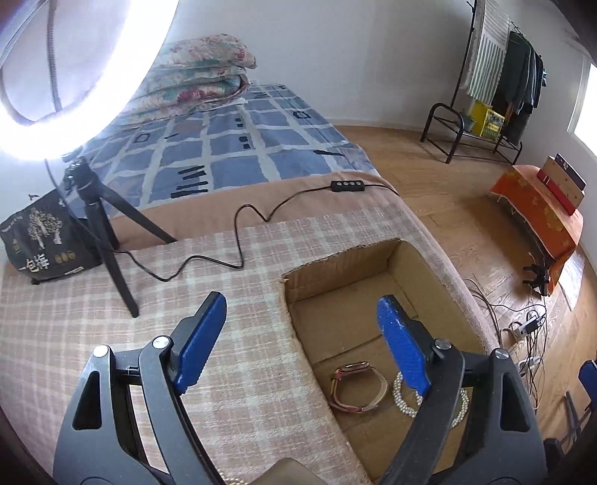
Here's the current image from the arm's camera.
Operator: What's farther from the viewpoint: the point at 202,131 or the point at 465,250?
Robot: the point at 465,250
Operator: Which of the point at 340,148 and the point at 261,214 is the camera farther from?
Robot: the point at 340,148
Operator: Which object lies further away from the lens, the point at 483,346 or the point at 303,127?
Robot: the point at 303,127
Operator: Could you estimate how far the point at 323,261 is from the camera?
Robot: 24 centimeters
Operator: Say how far the point at 261,214 is from the point at 340,148.
Robot: 34 centimeters
